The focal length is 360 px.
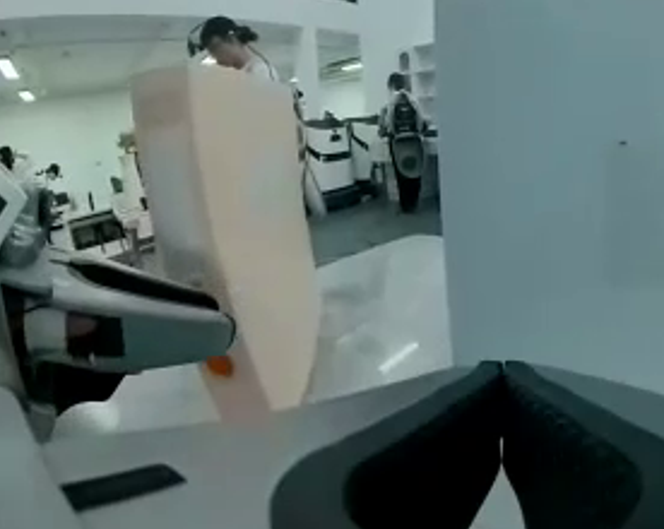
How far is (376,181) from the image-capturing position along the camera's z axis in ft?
14.81

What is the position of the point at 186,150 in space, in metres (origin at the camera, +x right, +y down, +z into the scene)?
(-0.108, -0.077, 0.271)

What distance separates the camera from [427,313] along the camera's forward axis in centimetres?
51.7

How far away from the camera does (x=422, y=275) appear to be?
634 mm

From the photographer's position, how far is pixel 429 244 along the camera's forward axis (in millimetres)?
762

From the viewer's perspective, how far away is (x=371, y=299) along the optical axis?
1.931ft

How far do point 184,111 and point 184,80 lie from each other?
2.2cm

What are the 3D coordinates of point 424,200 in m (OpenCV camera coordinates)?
(1.038, -0.728, 4.125)

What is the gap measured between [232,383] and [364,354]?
0.576 ft

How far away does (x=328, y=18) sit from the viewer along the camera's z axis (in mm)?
4422

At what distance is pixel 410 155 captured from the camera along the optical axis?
3.65m

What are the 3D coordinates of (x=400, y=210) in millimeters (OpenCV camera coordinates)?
(709, -571, 3885)

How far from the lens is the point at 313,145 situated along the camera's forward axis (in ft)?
13.48

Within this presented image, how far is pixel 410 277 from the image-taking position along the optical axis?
63.4 cm
